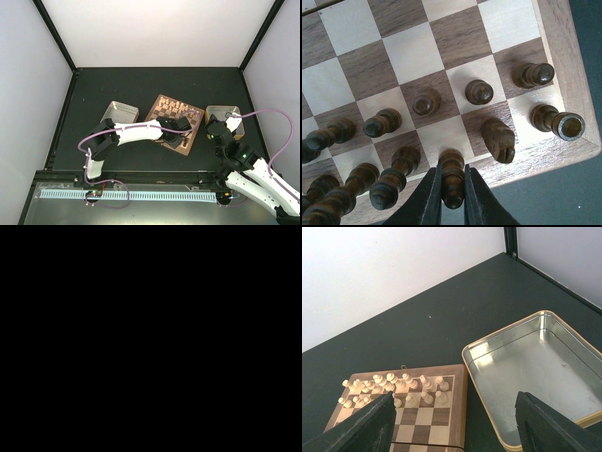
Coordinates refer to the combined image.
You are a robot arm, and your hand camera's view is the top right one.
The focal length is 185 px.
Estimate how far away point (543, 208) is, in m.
0.153
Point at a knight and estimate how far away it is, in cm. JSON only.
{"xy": [499, 139], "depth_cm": 8.5}
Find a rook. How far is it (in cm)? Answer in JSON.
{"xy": [557, 123], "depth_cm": 8.8}
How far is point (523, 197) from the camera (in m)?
0.151
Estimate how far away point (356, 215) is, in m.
0.130
